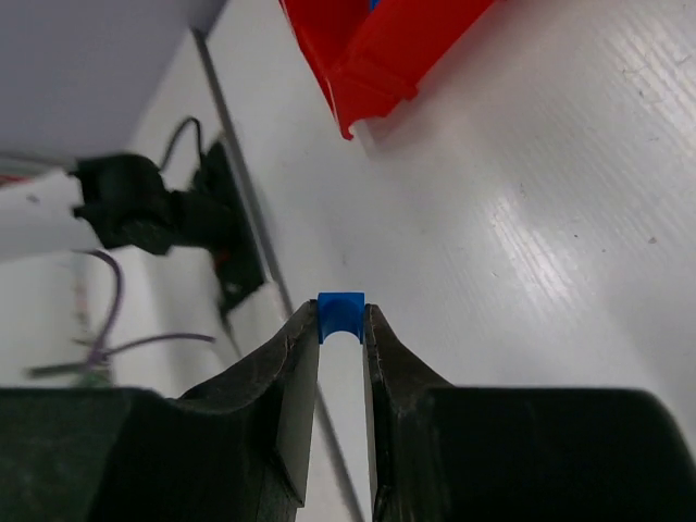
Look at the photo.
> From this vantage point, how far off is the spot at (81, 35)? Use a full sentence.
Looking through the camera, the spot at (81, 35) is about 54.8 centimeters away.
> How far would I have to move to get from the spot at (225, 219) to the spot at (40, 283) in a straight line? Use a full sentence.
The actual distance between the spot at (225, 219) and the spot at (40, 283) is close to 176.0 centimeters.
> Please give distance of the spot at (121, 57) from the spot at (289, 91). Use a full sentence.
The estimated distance from the spot at (289, 91) to the spot at (121, 57) is 32.2 centimeters.
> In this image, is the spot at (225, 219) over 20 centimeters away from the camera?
yes
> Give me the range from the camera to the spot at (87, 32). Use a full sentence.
Measured from the camera, the spot at (87, 32) is 54.8 centimeters away.
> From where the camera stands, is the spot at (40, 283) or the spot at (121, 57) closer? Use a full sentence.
Between the spot at (40, 283) and the spot at (121, 57), the one closer to the camera is the spot at (121, 57).
